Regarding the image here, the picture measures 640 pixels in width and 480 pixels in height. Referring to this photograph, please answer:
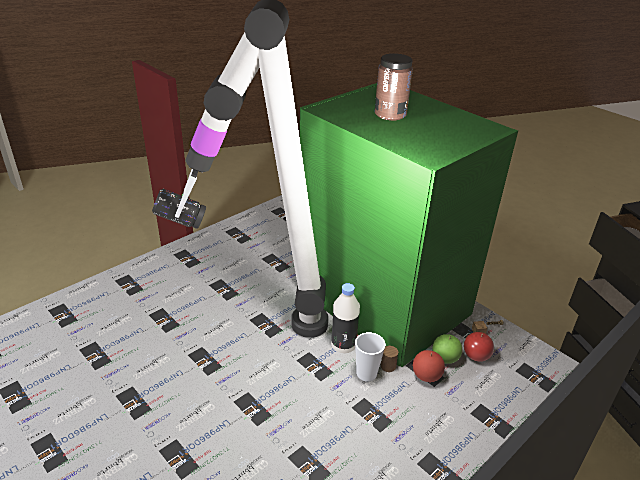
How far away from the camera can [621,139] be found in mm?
4875

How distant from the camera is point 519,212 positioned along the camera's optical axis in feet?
12.667

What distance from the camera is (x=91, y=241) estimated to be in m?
3.433

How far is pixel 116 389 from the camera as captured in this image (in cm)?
136.0

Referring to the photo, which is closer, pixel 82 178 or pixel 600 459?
pixel 600 459

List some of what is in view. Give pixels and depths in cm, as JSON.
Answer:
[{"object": "cup", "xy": [368, 360], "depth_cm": 135.1}, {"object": "jar", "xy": [393, 86], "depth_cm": 126.3}]

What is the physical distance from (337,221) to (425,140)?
30.7cm

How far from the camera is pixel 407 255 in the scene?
1268mm

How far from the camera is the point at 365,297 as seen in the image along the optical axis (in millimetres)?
1444

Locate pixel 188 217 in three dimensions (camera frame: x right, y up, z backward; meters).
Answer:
(-0.309, 0.053, -1.343)

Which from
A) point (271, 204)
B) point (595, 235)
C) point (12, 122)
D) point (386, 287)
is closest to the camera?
point (386, 287)

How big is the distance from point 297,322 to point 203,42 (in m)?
3.053

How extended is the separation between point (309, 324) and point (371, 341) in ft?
0.625

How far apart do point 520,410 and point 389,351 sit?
0.333 metres

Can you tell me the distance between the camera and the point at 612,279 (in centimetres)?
241.6

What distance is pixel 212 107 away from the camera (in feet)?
3.924

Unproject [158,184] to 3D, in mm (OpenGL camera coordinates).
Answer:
(-810, 278, -2870)

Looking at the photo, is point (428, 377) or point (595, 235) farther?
point (595, 235)
